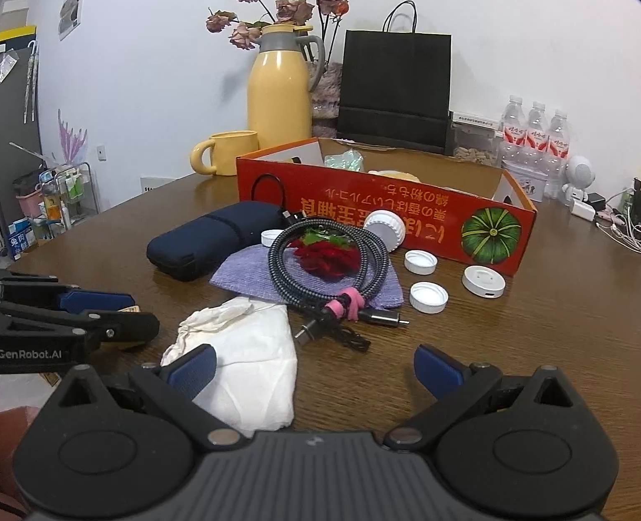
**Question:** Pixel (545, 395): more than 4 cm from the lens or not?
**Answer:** yes

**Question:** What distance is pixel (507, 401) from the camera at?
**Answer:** It's about 7.5 cm away.

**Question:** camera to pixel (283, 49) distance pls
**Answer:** The depth is 52.1 cm.

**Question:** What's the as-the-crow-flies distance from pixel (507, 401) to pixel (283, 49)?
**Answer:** Close to 66.1 cm.

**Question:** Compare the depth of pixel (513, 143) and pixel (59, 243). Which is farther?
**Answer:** Pixel (513, 143) is the more distant one.

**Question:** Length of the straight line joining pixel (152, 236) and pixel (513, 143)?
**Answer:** My estimate is 73.7 cm.

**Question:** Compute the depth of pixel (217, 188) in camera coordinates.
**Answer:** Roughly 48.5 cm from the viewpoint.

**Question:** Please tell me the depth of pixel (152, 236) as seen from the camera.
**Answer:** Estimated at 32.4 cm.

